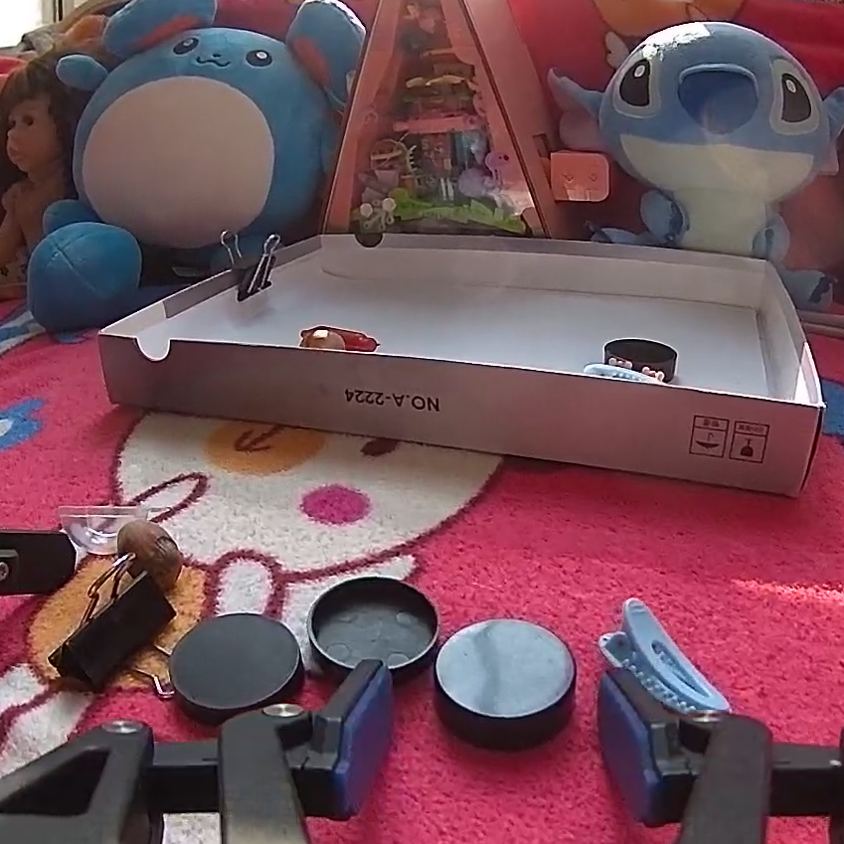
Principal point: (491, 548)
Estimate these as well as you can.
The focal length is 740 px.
where is the binder clip relative to the camera? answer as x, y, z in centimeters, using x right, y down, z forward.
=> (-13.9, -13.2, 40.0)
